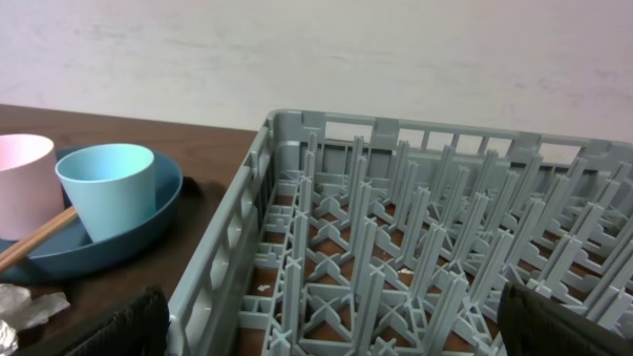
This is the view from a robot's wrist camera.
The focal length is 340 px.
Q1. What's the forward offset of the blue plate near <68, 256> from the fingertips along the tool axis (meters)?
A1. 0.142 m

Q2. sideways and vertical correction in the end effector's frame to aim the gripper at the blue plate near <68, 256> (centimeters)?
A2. 20.0 cm to the left and 8.6 cm down

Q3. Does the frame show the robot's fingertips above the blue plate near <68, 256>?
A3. no

